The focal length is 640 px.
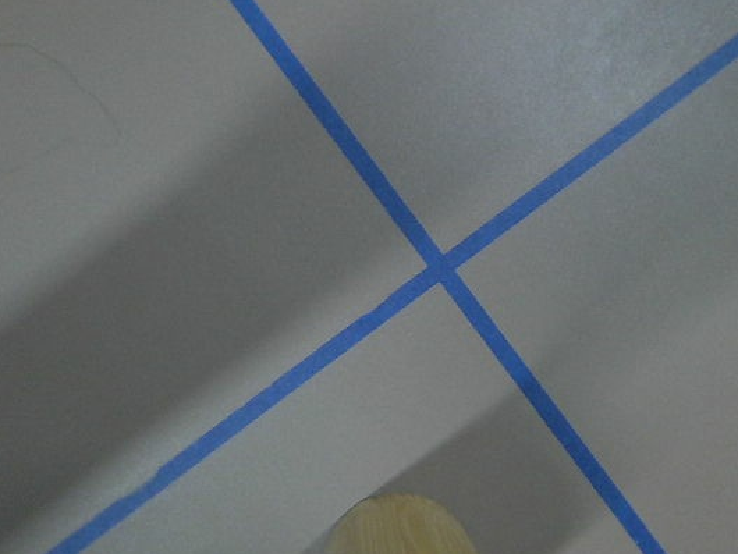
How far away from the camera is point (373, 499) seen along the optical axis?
33.2 cm

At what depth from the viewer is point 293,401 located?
333 mm

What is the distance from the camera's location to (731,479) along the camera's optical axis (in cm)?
34.2

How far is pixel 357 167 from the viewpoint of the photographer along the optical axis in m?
0.332

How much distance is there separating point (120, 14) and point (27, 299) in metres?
0.153

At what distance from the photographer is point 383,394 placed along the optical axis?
1.099 ft

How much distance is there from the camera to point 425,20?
0.332 meters

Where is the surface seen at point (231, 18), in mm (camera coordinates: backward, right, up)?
(-329, -70, 132)

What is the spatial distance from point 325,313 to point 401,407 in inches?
2.48

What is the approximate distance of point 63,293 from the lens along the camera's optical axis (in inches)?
12.94

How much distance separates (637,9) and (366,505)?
0.958ft

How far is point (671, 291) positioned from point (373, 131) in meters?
0.178

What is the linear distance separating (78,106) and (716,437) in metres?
0.374

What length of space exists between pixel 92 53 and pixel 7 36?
43mm

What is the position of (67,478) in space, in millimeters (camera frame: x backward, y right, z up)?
(-330, -155, -103)

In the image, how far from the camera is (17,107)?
0.326 m

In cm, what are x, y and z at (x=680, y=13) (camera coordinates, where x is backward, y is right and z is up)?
(-33.6, 16.2, 13.8)

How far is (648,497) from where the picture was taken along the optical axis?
0.340m
